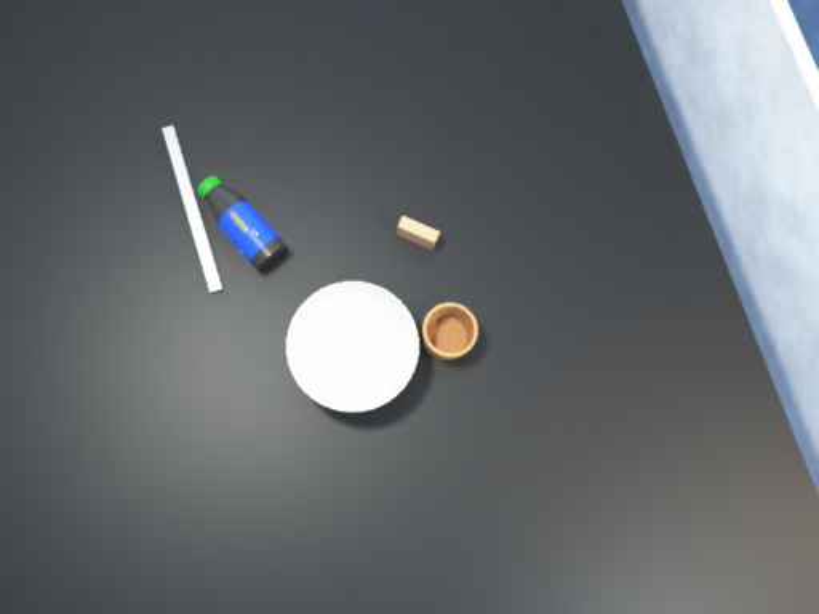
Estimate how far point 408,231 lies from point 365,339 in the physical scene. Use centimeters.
About 14.5 cm
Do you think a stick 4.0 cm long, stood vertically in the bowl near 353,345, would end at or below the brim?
Yes
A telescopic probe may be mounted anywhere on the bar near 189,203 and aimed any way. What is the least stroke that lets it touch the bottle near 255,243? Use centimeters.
About 0.9 cm
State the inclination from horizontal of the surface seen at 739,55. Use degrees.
About 90°
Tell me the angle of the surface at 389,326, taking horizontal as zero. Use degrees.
About 50°
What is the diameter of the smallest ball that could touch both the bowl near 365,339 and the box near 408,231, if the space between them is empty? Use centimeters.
About 9.4 cm
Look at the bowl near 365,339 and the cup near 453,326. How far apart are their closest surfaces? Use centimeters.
About 1.2 cm
